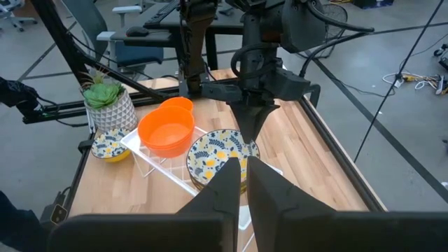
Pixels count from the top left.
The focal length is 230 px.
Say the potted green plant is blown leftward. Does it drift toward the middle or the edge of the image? The edge.
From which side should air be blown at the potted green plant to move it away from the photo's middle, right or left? Right.
